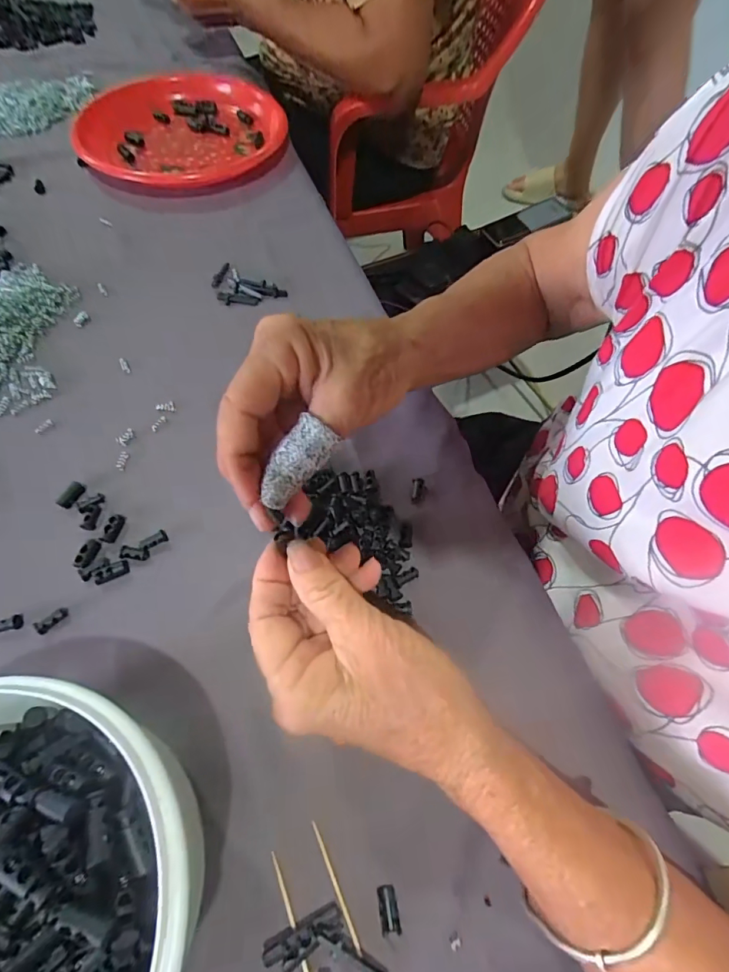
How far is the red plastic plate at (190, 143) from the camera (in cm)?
52.0
